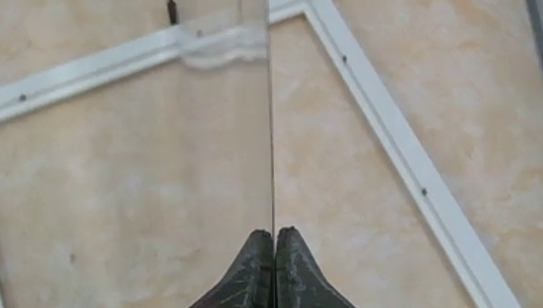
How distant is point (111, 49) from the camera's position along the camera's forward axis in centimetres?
52.1

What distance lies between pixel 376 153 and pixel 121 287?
0.218 m

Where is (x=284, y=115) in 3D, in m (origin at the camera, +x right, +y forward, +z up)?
(0.011, 0.511, 0.031)

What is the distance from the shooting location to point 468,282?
0.428 metres

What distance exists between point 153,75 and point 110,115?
0.050 metres

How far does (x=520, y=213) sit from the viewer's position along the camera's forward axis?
0.467 metres

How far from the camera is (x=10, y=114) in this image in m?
0.502

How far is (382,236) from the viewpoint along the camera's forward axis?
0.462 m

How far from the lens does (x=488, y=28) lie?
0.548 metres

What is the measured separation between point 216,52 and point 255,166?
4.44 inches

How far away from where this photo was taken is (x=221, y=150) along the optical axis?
498 millimetres

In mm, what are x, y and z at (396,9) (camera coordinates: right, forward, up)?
(114, 559, 131)

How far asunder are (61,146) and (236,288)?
43.2 centimetres

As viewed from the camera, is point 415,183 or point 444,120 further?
point 444,120

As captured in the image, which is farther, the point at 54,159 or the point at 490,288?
the point at 54,159

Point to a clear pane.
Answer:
(258,20)

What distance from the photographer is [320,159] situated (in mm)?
492

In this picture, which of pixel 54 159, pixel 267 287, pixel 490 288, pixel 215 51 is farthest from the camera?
pixel 215 51
